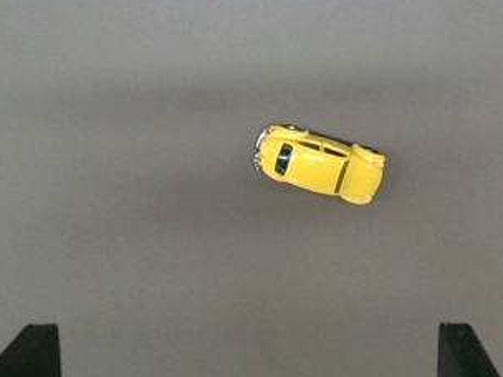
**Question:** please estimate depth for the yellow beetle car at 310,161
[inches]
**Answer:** The camera is 20.3 in from the yellow beetle car at 310,161.

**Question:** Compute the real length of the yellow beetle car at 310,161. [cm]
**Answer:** Roughly 10.7 cm.

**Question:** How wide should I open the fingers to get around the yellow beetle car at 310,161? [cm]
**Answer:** About 4.4 cm, judging by the image.

